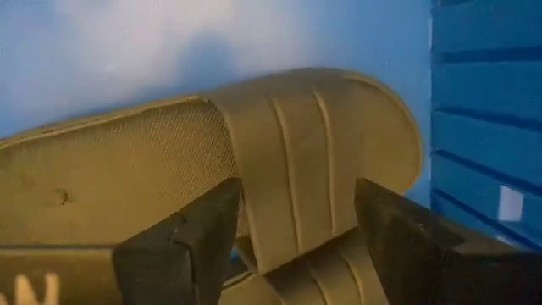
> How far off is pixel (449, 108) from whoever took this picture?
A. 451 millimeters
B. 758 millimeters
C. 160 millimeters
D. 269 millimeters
C.
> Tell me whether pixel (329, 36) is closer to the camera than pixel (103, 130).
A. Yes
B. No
B.
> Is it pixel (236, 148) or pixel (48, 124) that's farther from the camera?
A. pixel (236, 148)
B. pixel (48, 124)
B.
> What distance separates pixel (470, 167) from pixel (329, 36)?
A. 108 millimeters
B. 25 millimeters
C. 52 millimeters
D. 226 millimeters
A.
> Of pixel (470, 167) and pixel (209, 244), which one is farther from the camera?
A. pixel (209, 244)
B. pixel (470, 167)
B.
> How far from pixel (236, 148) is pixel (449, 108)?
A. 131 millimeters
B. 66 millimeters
A.
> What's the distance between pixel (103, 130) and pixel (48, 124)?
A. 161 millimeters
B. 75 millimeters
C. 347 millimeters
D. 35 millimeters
D.
